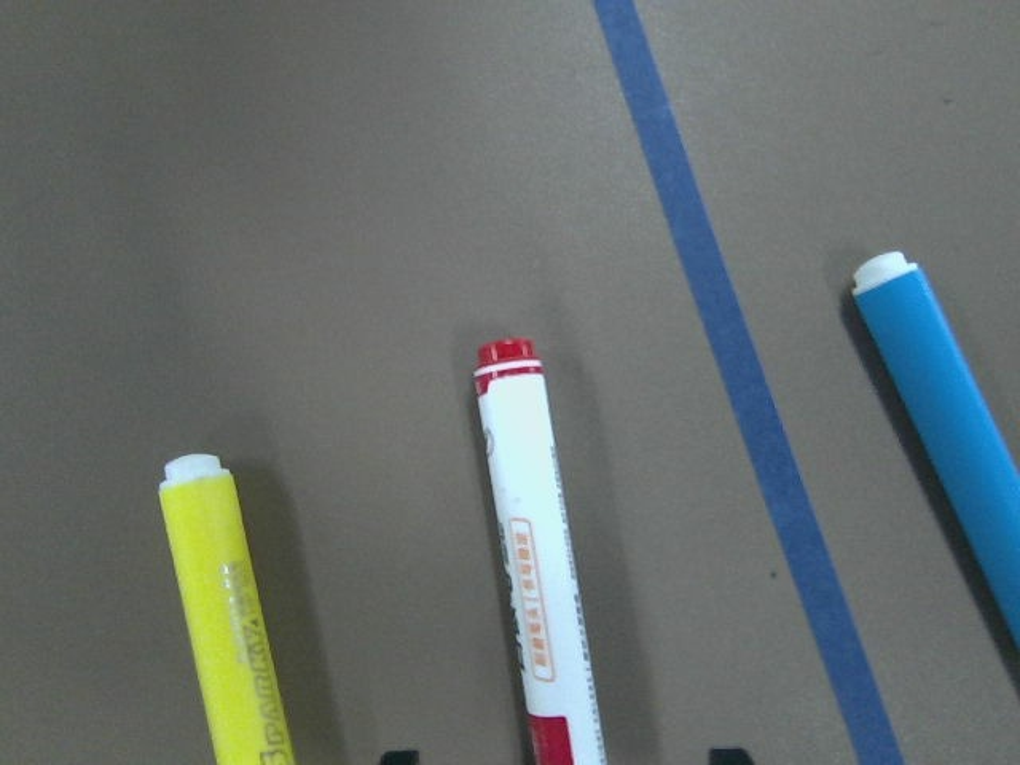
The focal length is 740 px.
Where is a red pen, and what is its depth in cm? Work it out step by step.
Location: (533, 590)
Opposite edges: (504, 559), (572, 548)
Apparent span = sqrt((572 - 504)**2 + (559 - 548)**2) = 69 px
Real span ~ 1.5 cm
Distance from the camera = focal length * real span / apparent span = 740 * 1.5 / 69 = 16.1 cm
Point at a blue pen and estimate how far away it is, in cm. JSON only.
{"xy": [949, 413], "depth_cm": 16.6}
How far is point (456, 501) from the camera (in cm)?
17.4
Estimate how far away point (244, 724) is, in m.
0.154
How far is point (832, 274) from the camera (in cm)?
18.1
